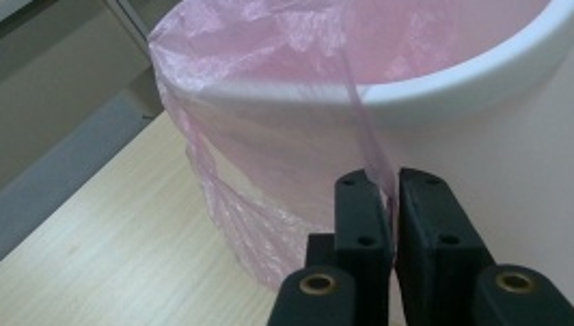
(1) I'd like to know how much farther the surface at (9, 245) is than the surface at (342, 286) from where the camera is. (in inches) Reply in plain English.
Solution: Depth-wise, the surface at (9, 245) exceeds the surface at (342, 286) by 73.3 in.
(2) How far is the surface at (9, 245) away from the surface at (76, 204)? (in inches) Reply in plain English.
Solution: The actual distance between the surface at (9, 245) and the surface at (76, 204) is close to 67.1 in.
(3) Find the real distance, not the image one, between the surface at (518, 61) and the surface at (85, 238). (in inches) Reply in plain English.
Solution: A string stretched from the surface at (518, 61) to the surface at (85, 238) would measure 16.0 in.
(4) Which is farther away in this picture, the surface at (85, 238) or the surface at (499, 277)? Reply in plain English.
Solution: Between the surface at (85, 238) and the surface at (499, 277), the greater distance from the camera belongs to the surface at (85, 238).
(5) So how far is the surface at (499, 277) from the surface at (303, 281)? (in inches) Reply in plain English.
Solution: The 3D distance between the surface at (499, 277) and the surface at (303, 281) comes to 1.1 in.
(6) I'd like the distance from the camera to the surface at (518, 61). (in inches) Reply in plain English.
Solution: The range from the camera to the surface at (518, 61) is 3.3 in.
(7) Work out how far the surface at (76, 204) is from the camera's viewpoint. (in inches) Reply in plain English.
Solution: From the viewpoint of this photo, the surface at (76, 204) is 18.7 in away.
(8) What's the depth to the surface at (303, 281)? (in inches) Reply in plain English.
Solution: The scene depth at the surface at (303, 281) is 2.7 in.
